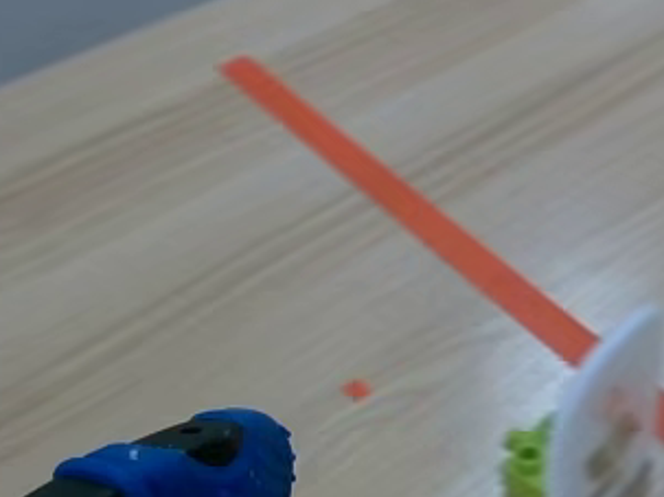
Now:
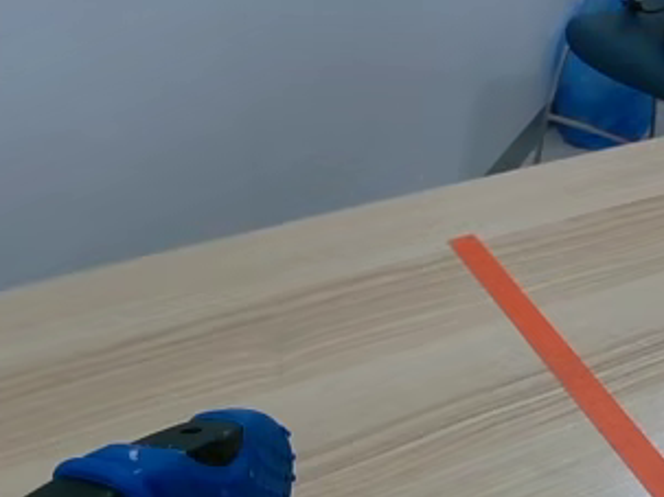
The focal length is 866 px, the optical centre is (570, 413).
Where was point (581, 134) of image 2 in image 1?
out of view
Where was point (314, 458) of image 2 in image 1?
[109, 339]
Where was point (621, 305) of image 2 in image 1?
[428, 104]
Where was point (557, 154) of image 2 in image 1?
out of view
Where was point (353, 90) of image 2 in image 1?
out of view
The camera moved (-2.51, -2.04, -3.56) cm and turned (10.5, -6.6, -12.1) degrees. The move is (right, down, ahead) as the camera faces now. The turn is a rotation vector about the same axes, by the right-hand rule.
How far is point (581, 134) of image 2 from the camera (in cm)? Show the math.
In image 1: out of view, so can't triangulate
Depth by eye ≈ 211.5 cm
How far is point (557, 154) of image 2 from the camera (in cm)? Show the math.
In image 1: out of view, so can't triangulate
Depth by eye ≈ 207.8 cm
